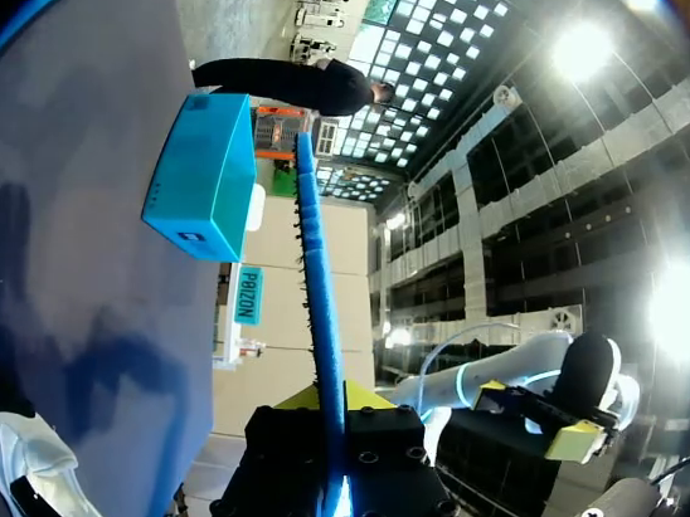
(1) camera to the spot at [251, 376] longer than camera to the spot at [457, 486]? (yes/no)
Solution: No
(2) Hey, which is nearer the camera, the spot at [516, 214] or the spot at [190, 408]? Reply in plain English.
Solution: Closer: the spot at [190, 408]
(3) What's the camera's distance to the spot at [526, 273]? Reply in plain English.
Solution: I'd estimate 12 feet.
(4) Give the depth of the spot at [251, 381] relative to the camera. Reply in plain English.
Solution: Roughly 6 feet.
